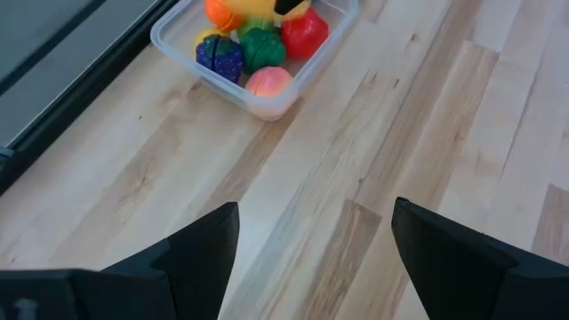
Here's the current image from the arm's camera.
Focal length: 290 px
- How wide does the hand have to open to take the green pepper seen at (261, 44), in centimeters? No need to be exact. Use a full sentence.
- The width of the green pepper seen at (261, 44) is 4 centimeters.
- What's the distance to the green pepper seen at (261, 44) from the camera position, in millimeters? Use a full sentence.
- The distance between the lens and the green pepper seen at (261, 44) is 299 millimeters.
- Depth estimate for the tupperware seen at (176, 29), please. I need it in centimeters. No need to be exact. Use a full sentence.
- The estimated depth of the tupperware seen at (176, 29) from the camera is 31 centimeters.
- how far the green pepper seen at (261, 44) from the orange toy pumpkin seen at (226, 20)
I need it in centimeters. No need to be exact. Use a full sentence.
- The green pepper seen at (261, 44) and the orange toy pumpkin seen at (226, 20) are 5 centimeters apart.
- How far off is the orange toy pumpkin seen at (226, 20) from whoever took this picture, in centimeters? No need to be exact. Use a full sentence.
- The estimated depth of the orange toy pumpkin seen at (226, 20) from the camera is 31 centimeters.
